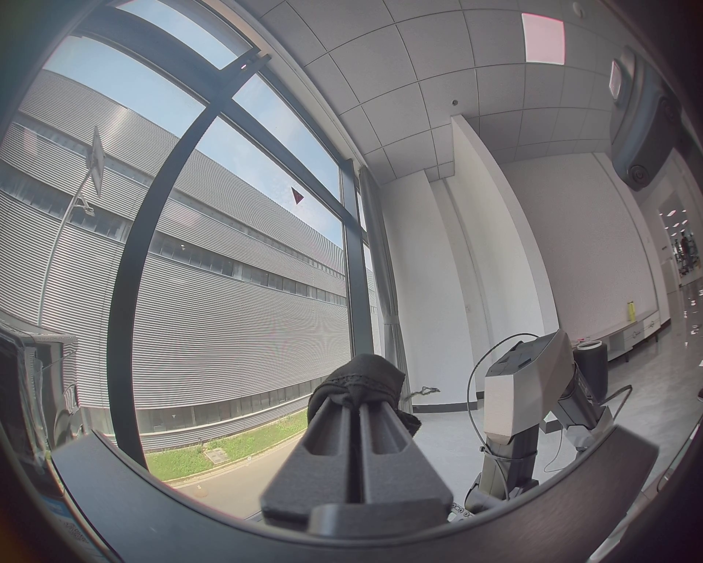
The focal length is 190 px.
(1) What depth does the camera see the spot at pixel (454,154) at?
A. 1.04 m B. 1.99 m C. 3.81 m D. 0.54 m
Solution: B. 1.99 m
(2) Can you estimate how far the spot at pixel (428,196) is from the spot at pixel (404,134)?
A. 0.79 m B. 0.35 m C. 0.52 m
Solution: A. 0.79 m
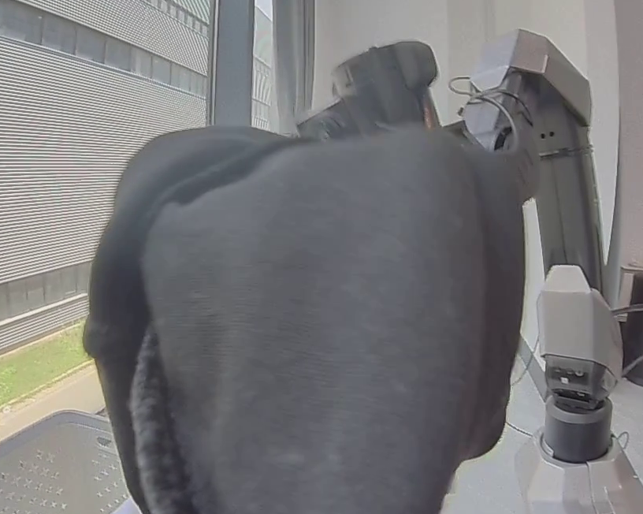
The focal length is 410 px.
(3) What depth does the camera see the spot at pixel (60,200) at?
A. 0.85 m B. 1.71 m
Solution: A. 0.85 m
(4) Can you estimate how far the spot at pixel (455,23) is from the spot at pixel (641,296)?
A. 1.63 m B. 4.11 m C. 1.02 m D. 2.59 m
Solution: A. 1.63 m
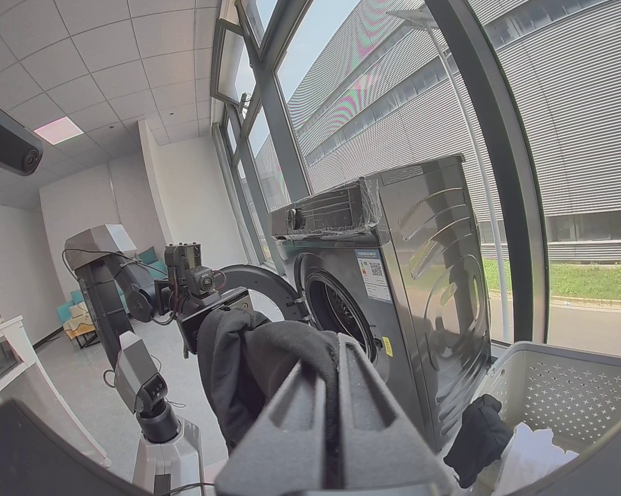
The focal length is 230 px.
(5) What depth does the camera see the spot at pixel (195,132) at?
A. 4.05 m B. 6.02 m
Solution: A. 4.05 m
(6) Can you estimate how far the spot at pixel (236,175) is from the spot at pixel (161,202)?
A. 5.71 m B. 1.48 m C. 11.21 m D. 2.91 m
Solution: B. 1.48 m
